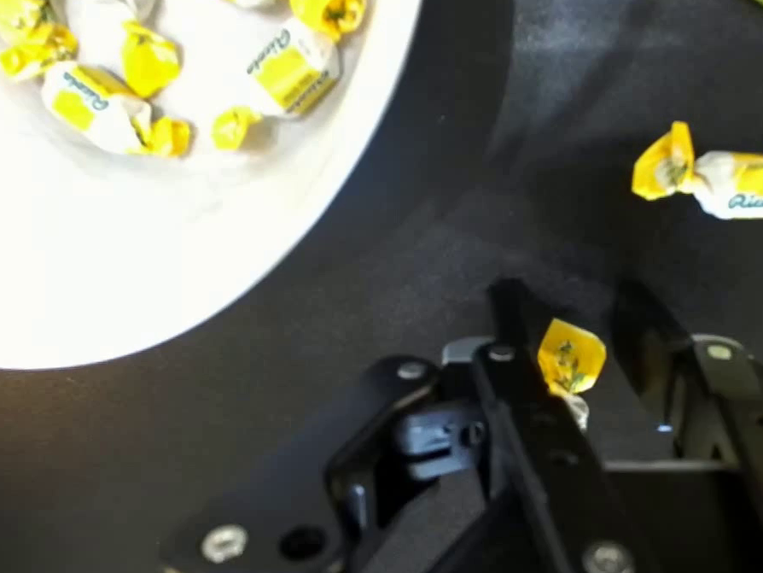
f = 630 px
What's the grasp width for the twist-wrapped candy at pixel (92, 102)?
A. 1.7 centimetres
B. 2.9 centimetres
A
Work out how long the twist-wrapped candy at pixel (92, 102) is.
A. 5.8 centimetres
B. 8.8 centimetres
C. 2.5 centimetres
D. 3.8 centimetres
D
